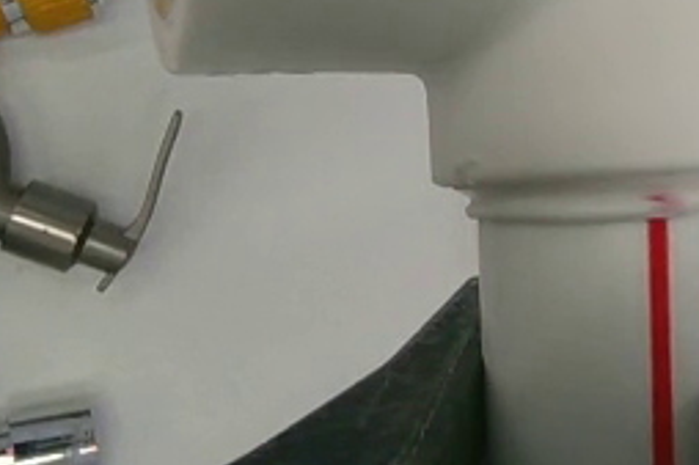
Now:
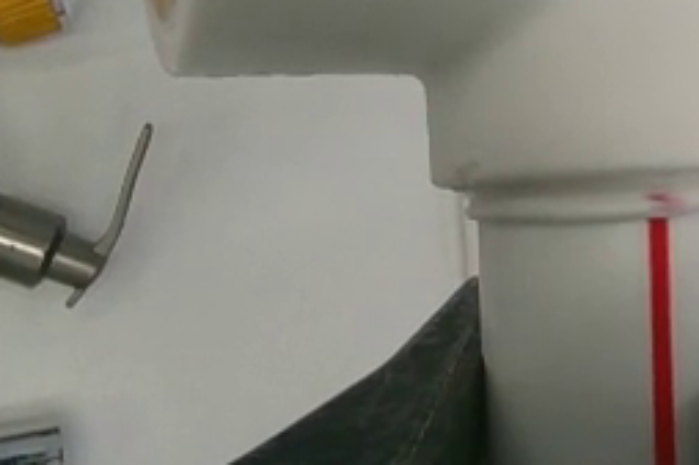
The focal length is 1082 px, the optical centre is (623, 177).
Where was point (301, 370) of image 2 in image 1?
[326, 355]
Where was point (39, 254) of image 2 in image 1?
[72, 239]
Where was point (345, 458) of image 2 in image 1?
on the gripper
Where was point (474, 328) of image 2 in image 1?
on the gripper
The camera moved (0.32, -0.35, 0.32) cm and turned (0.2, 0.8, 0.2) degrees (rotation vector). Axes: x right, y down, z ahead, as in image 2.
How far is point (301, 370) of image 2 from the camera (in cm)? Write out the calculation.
In image 1: (326, 355)
Lens distortion: small
With the camera's turn undone = (326, 355) rotated by (-0.2, -0.8, -0.2) degrees = (310, 361)
Parallax in x = 310 - 301 = 9 px, too small to triangulate
Depth ≈ 48.0 cm
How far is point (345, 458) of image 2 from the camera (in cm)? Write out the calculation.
In image 1: it moves with the camera, so can't triangulate
Depth ≈ 8.6 cm
